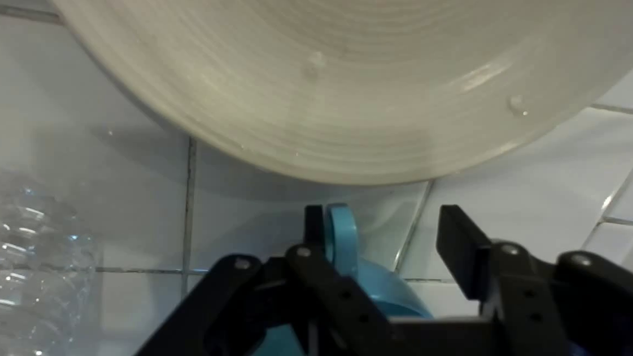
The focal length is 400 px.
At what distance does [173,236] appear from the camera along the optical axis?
0.605ft

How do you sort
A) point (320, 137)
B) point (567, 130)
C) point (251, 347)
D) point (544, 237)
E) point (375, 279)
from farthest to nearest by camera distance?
point (544, 237)
point (567, 130)
point (375, 279)
point (320, 137)
point (251, 347)

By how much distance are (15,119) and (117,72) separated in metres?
0.063

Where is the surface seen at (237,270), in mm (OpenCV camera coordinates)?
(-23, 26, 113)

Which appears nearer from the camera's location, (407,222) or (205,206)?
(205,206)

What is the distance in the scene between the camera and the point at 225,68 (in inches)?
5.26

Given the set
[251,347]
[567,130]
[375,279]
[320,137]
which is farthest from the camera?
[567,130]

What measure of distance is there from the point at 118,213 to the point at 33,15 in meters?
0.081

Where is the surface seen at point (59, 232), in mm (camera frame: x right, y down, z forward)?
(-105, 22, 163)

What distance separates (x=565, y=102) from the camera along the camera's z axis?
0.488 ft

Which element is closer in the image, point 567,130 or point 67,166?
point 67,166

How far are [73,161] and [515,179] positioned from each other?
0.658 feet

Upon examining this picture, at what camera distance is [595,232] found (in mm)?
229

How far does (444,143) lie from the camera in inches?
6.08

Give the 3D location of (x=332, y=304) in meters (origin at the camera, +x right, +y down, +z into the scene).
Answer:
(0.004, 0.029, 0.093)

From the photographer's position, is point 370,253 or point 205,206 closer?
point 205,206

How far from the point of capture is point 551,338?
0.262 ft

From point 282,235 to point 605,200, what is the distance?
0.174 meters

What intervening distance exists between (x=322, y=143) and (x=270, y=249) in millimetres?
74

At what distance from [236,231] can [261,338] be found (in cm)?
7.7

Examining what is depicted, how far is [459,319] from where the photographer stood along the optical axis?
0.099 m

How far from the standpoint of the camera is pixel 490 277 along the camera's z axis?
0.379 feet

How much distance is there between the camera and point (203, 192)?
0.176 m
